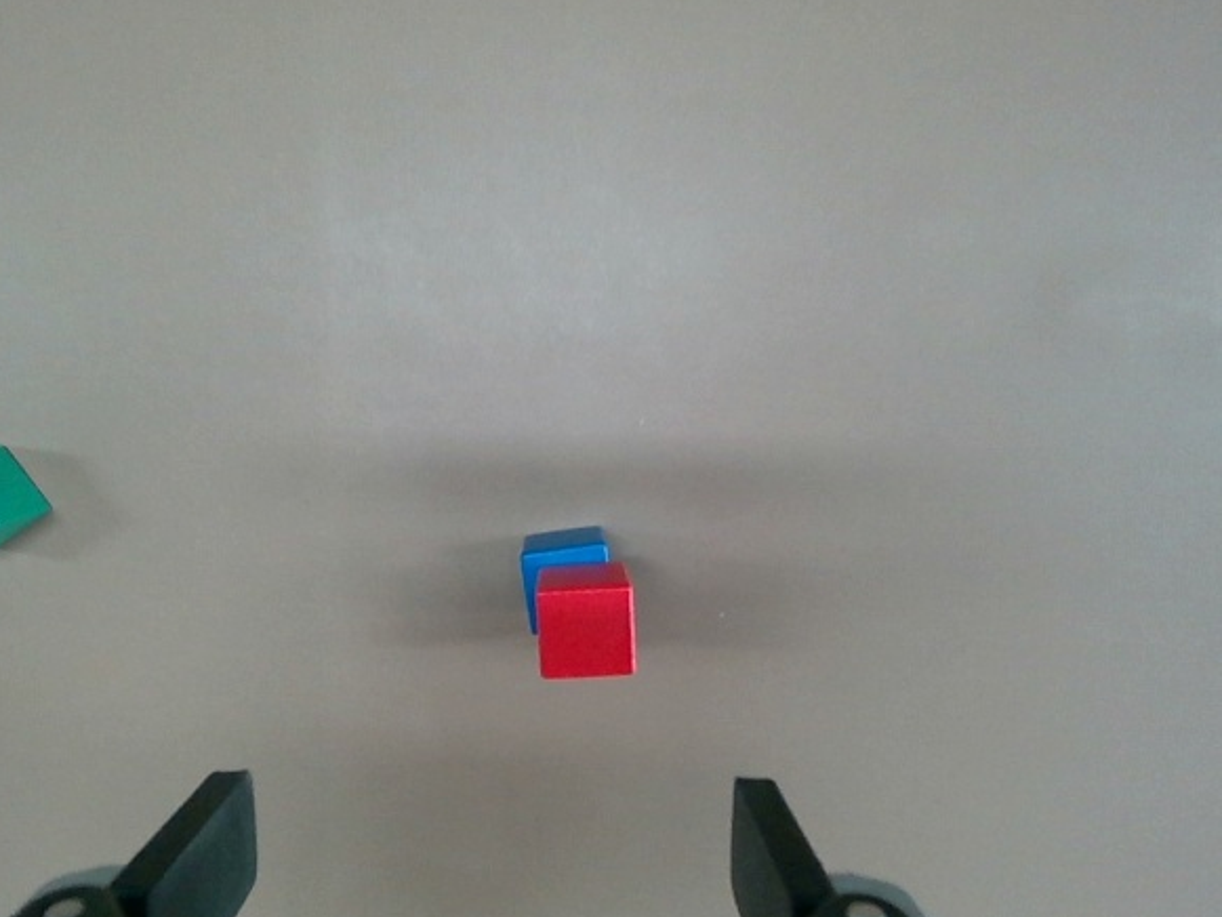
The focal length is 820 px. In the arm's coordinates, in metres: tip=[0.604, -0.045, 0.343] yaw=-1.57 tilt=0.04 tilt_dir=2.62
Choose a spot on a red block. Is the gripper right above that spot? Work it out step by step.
Red block: pixel (583, 600)
Spot straight below the gripper: (541, 512)
Offset right in the picture ≈ 0.023 m
Offset up in the picture ≈ -0.029 m
Picture right, in the arm's axes = (cos(yaw), sin(yaw)) = (cos(-1.57), sin(-1.57)) = (0.001, -1.000)
Picture up, in the arm's axes = (-sin(yaw), cos(yaw)) = (1.000, 0.001)
Move = offset right × picture right + offset up × picture up = 0.023 × (0.001, -1.000) + (-0.029) × (1.000, 0.001) = (-0.029, -0.023) m
Target = tip + move = (0.604, -0.045) + (-0.029, -0.023) = (0.575, -0.068) m
Distance to move = √((-0.029)² + (-0.023)²) = 0.037 m
Lined up (within 0.02 m)? 0.037 ≥ 0.02, so no
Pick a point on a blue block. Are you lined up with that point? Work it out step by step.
Blue block: pixel (583, 545)
Spot straight below the gripper: (541, 512)
Offset right in the picture ≈ 0.025 m
Offset up in the picture ≈ -0.012 m
Picture right, in the arm's axes = (cos(yaw), sin(yaw)) = (cos(-1.57), sin(-1.57)) = (0.001, -1.000)
Picture up, in the arm's axes = (-sin(yaw), cos(yaw)) = (1.000, 0.001)
Move = offset right × picture right + offset up × picture up = 0.025 × (0.001, -1.000) + (-0.012) × (1.000, 0.001) = (-0.012, -0.025) m
Target = tip + move = (0.604, -0.045) + (-0.012, -0.025) = (0.592, -0.070) m
Distance to move = √((-0.012)² + (-0.025)²) = 0.028 m
Lined up (within 0.02 m)? 0.028 ≥ 0.02, so no
